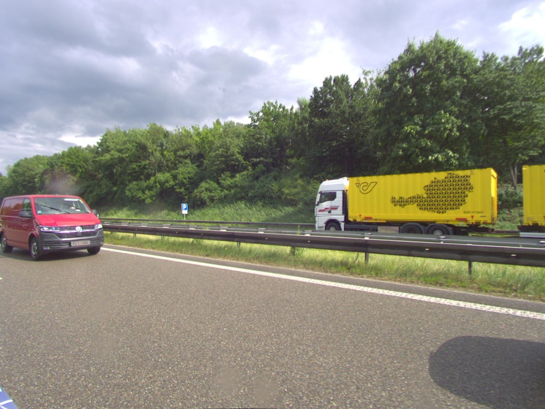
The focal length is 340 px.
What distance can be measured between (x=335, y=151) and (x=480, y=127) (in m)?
16.4

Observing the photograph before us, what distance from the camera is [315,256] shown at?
884 cm

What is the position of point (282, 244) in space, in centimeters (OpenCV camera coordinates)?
(24, 101, 883)

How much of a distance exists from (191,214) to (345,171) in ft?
74.0

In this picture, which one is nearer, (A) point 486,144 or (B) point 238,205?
(A) point 486,144

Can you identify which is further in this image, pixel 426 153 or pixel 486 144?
pixel 486 144

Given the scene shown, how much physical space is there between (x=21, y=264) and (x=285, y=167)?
46.7 m

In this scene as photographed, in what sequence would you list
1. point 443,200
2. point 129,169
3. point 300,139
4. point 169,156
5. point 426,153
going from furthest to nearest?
1. point 129,169
2. point 169,156
3. point 300,139
4. point 426,153
5. point 443,200

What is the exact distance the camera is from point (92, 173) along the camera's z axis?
247ft

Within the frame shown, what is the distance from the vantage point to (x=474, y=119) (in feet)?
94.0

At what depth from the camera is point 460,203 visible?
18.3 meters

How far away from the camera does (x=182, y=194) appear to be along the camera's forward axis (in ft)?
176

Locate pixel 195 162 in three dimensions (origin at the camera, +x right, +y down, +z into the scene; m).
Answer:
(-13.86, -7.30, 60.06)

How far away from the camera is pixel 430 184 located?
63.1 ft

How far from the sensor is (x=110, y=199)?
223 ft

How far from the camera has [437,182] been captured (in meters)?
19.0

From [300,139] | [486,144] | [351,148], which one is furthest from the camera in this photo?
[300,139]

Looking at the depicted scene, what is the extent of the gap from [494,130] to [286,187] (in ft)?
68.6

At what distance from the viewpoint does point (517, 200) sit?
16976mm

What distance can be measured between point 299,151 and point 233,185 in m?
11.7

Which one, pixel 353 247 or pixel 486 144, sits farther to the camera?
pixel 486 144

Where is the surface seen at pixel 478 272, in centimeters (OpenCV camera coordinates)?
(372, 121, 649)

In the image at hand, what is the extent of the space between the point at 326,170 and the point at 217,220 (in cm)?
1525
